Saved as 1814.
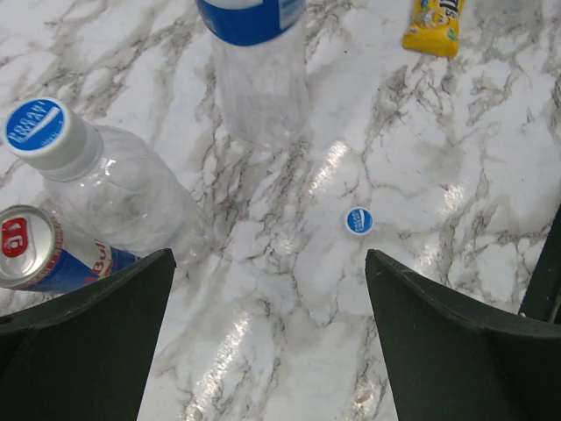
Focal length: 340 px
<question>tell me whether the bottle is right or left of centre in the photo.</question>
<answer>left</answer>
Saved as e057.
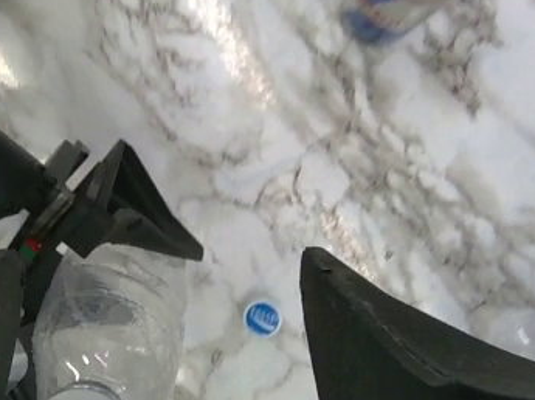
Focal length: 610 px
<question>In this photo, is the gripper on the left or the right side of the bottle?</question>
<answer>right</answer>
